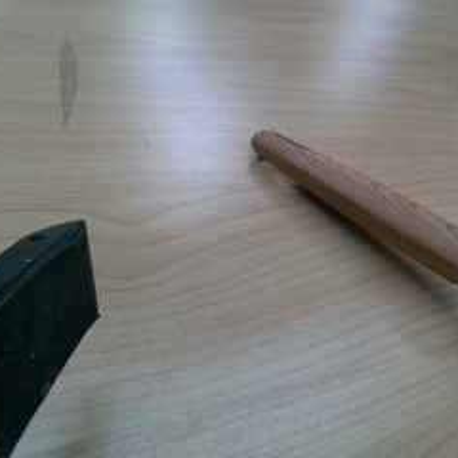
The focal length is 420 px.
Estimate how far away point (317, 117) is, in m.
0.240
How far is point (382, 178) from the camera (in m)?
0.210
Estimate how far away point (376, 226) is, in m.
0.161
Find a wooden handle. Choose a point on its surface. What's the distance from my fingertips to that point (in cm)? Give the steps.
Where the fingertips would meet: at (292, 236), depth ≈ 11.2 cm
Wooden handle: at (388, 214), depth ≈ 15.8 cm
Forward = object depth - fingertip depth = 15.8 - 11.2 = 4.6 cm
Right of the fingertips ≈ 4.1 cm
Down from the fingertips ≈ -0.8 cm
Distance = √(forward² + right² + down²) = √(4.6² + 4.1² + (-0.8)²) = 6.2 cm
